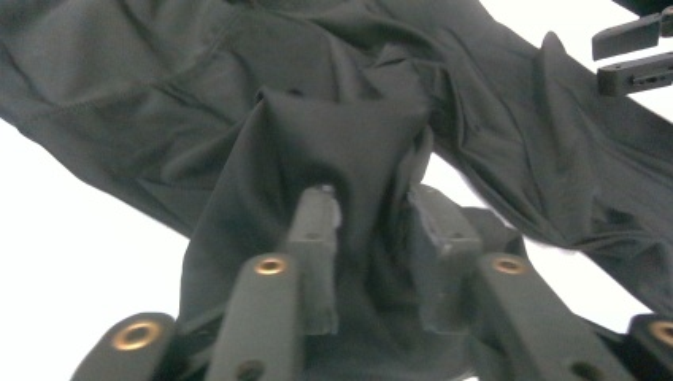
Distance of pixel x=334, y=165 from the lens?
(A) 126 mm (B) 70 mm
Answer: (A) 126 mm
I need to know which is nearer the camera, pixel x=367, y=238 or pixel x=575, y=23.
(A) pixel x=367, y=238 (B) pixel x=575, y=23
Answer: (A) pixel x=367, y=238
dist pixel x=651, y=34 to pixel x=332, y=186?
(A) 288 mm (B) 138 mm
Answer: (A) 288 mm
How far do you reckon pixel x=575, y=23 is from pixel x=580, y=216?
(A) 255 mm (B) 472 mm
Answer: (A) 255 mm
